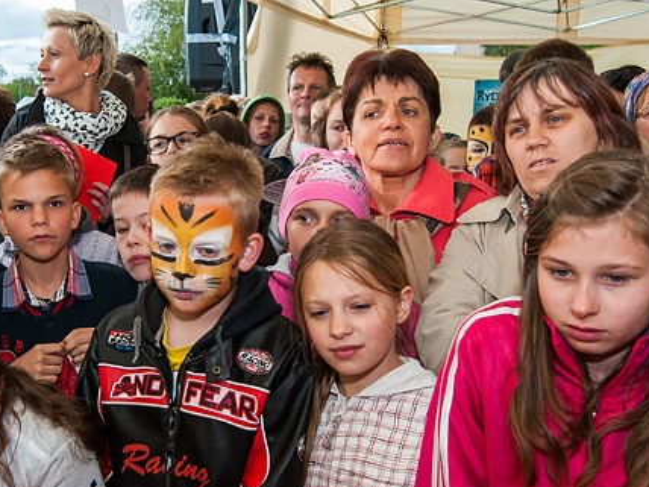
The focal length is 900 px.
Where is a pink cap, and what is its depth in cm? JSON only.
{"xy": [325, 185], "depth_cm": 151.3}
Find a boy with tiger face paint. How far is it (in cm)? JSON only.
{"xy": [200, 421], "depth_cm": 120.6}
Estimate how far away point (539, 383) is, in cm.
104.8
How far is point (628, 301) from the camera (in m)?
0.987
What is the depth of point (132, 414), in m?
1.244
